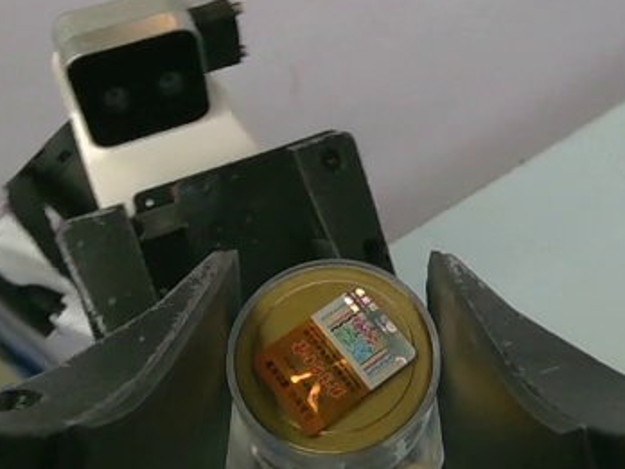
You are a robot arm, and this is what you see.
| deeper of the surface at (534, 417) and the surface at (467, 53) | The surface at (467, 53) |
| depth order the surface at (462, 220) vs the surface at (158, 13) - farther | The surface at (462, 220) |
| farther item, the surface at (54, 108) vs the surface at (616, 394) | The surface at (54, 108) |
